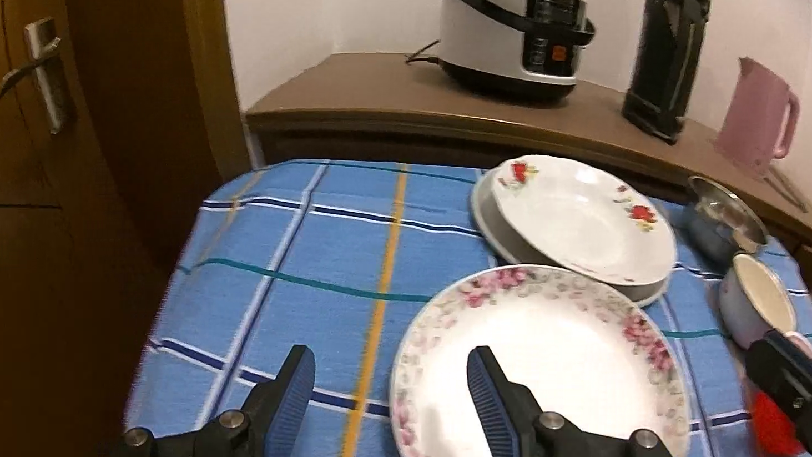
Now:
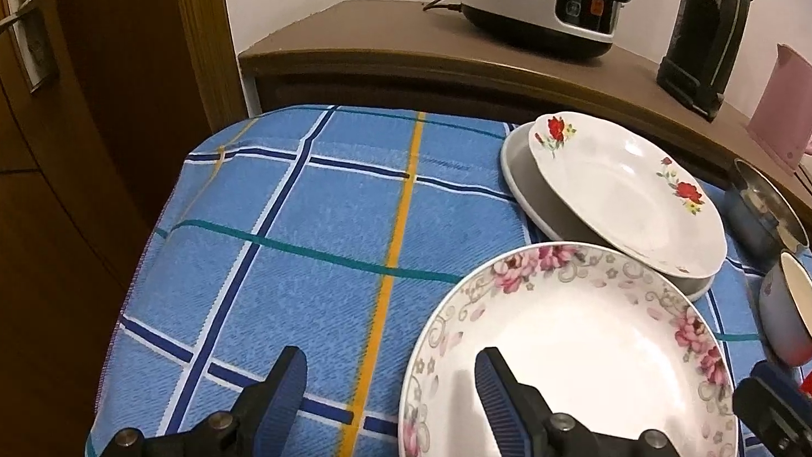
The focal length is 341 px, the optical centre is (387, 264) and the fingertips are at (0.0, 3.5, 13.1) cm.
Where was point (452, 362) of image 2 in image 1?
[433, 359]
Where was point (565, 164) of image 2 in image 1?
[527, 201]
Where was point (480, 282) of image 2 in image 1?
[450, 299]
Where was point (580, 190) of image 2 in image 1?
[540, 222]
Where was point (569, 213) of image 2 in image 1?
[525, 243]
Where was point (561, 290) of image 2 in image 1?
[520, 303]
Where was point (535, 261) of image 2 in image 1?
[495, 281]
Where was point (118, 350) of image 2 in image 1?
[155, 364]
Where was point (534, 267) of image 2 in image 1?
[494, 286]
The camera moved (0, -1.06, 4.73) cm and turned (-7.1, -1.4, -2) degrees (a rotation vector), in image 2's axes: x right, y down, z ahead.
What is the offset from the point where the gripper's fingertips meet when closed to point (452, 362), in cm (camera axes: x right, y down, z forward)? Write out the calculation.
Match in image 1: (433, 359)
Lens distortion: small
Without the rotation = (433, 359) rotated by (7.1, 1.4, 2) degrees = (438, 317)
Shift in y = 317 - 362 = -45 px
Pixels from centre = 317 - 264 = 53 px
Depth = (focal length * move down - pixels from centre * move ahead) / shift = (341 * (-1.06) - 53 * 4.73) / (-45) = (-361.46 - 250.69) / (-45) = -612.15 / (-45) = 13.6 cm
Right of the camera ≈ 2.7 cm
Down from the camera ≈ 4.1 cm
From the fingertips = (right, down, depth) - fingertips = (2.7, 4.1, 13.6) - (0.0, 3.5, 13.1) = (2.7, 0.6, 0.5) cm
Between the fingers? maybe
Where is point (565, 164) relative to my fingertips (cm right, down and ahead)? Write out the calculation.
Match in image 1: (527, 201)
Lens distortion: too large to triangulate
Depth by eye ≈ 22.5 cm
Right of the camera ≈ 13.4 cm
Down from the camera ≈ -7.6 cm
From the fingertips = (right, down, depth) - fingertips = (13.4, -7.6, 22.5) - (0.0, 3.5, 13.1) = (13.4, -11.1, 9.4) cm
Between the fingers? no
